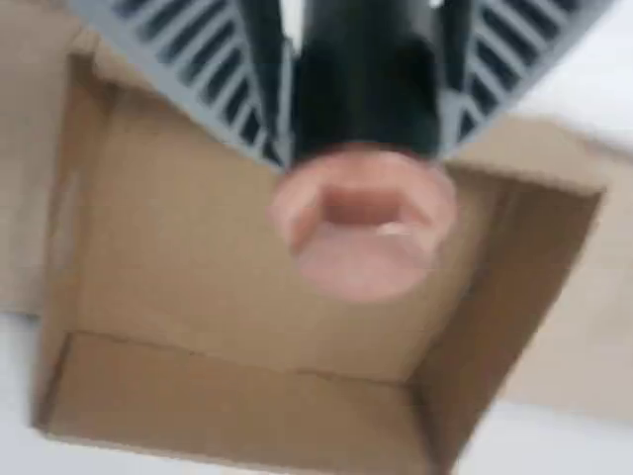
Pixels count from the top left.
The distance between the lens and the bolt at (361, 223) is 10 centimetres.
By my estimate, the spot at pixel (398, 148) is 10 centimetres from the camera.
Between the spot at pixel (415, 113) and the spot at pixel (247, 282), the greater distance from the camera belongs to the spot at pixel (247, 282).
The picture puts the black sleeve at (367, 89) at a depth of 11 centimetres.
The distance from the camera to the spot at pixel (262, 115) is 12 centimetres.
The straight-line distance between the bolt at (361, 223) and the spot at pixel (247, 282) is 21 centimetres.
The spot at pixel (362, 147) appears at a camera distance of 10 centimetres.
